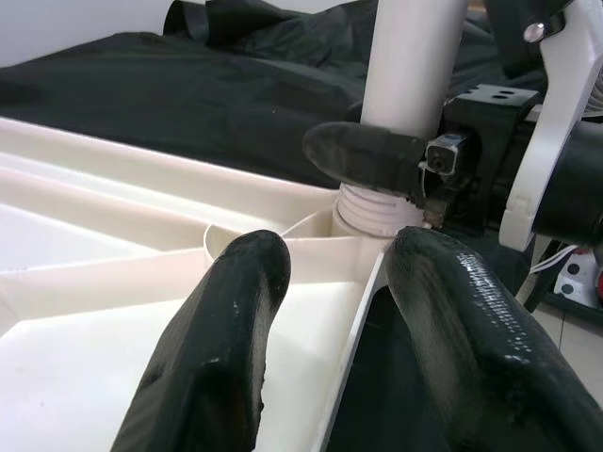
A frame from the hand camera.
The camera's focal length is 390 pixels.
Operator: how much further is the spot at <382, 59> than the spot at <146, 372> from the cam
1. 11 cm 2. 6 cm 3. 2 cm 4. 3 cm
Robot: 1. 11 cm
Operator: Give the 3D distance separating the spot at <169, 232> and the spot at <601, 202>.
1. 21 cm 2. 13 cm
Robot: 1. 21 cm
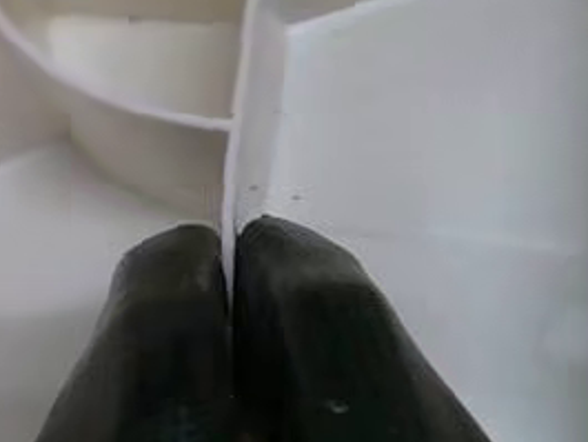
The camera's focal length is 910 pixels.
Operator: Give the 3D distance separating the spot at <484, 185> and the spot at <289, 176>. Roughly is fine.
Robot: 3 cm
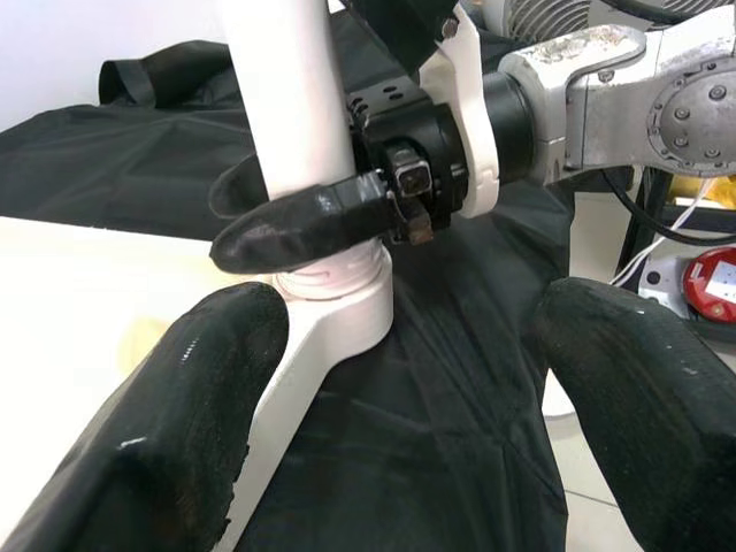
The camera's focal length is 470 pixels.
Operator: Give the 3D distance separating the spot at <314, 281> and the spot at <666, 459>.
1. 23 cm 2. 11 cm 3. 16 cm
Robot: 3. 16 cm
